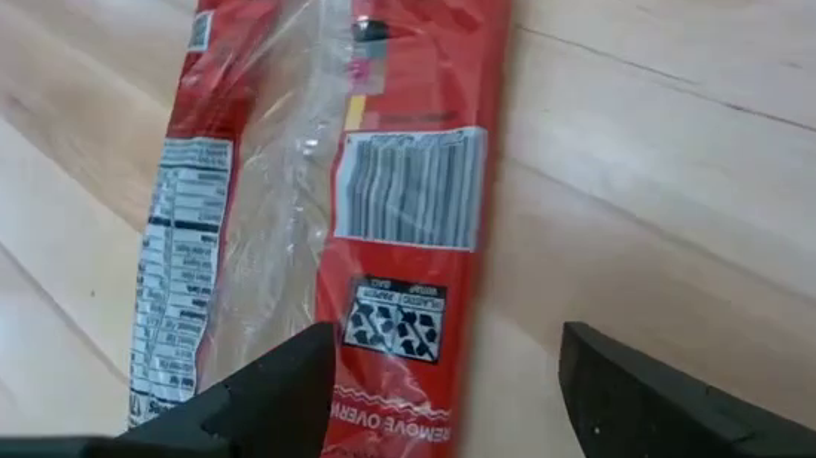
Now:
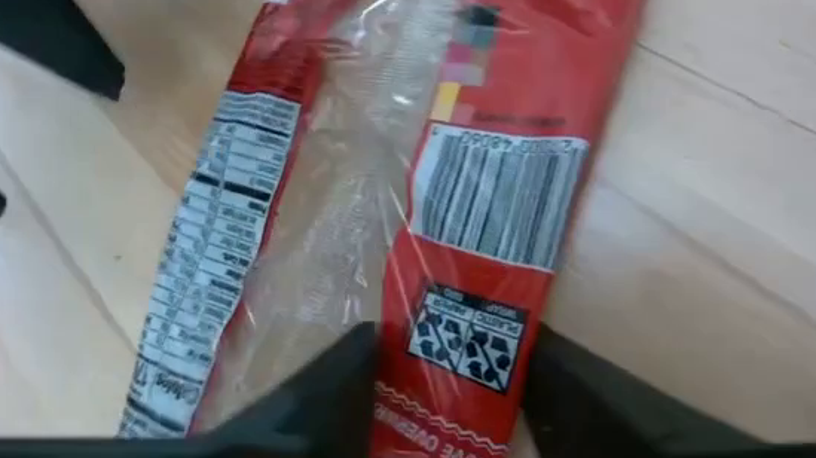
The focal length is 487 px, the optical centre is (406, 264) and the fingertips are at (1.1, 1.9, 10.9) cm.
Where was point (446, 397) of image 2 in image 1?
[382, 377]
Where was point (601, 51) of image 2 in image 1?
[480, 43]
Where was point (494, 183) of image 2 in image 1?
[404, 178]
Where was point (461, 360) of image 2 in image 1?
[394, 341]
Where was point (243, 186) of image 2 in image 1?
[194, 223]
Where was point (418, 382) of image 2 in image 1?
[355, 368]
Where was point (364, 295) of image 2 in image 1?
[305, 300]
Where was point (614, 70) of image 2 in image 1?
[498, 58]
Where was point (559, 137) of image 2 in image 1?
[454, 129]
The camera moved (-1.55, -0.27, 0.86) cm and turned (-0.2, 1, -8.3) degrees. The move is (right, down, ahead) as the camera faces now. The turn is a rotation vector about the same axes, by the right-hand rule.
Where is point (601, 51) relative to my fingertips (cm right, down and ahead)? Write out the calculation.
In image 1: (480, 43)
Lens distortion: small
Corrected for the turn = (480, 43) rotated by (0.2, -1, 8.3) degrees = (503, 54)
Disparity in x = 503 - 601 = -98 px
Pixels from centre = 503 - 406 = 97 px
Depth = (focal length × move right - pixels from centre × move ahead) / disparity = (487 × (-1.55) - 97 × 0.86) / (-98) = (-754.85 - 83.42) / (-98) = -838.27 / (-98) = 8.6 cm
Right of the camera = (x - centre x) × depth / focal length = (601 - 406) × 8.6 / 487 = 3.4 cm
Down from the camera = (y - centre y) × depth / focal length = (51 - 264) × 8.6 / 487 = -3.8 cm
From the fingertips = (right, down, depth) - fingertips = (3.4, -3.8, 8.6) - (1.1, 1.9, 10.9) = (2.3, -5.7, -2.3) cm
Between the fingers? no
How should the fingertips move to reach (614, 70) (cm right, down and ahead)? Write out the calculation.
In image 1: (498, 58)
Lens distortion: small
Corrected for the turn = (498, 58) rotated by (0.2, -1, 8.3) degrees = (518, 72)
Disparity in x = 518 - 614 = -96 px
Pixels from centre = 518 - 406 = 112 px
Depth = (focal length × move right - pixels from centre × move ahead) / disparity = (487 × (-1.55) - 112 × 0.86) / (-96) = (-754.85 - 96.32) / (-96) = -851.17 / (-96) = 8.9 cm
Right of the camera = (x - centre x) × depth / focal length = (614 - 406) × 8.9 / 487 = 3.8 cm
Down from the camera = (y - centre y) × depth / focal length = (70 - 264) × 8.9 / 487 = -3.5 cm
From the fingertips = (right, down, depth) - fingertips = (3.8, -3.5, 8.9) - (1.1, 1.9, 10.9) = (2.7, -5.4, -2.0) cm
Between the fingers? no
